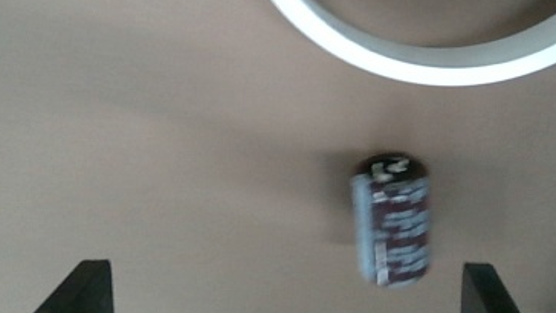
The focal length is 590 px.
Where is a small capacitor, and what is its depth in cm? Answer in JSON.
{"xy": [394, 222], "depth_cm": 23.1}
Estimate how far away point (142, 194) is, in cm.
26.3
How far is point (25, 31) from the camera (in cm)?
24.0
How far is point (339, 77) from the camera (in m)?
0.24
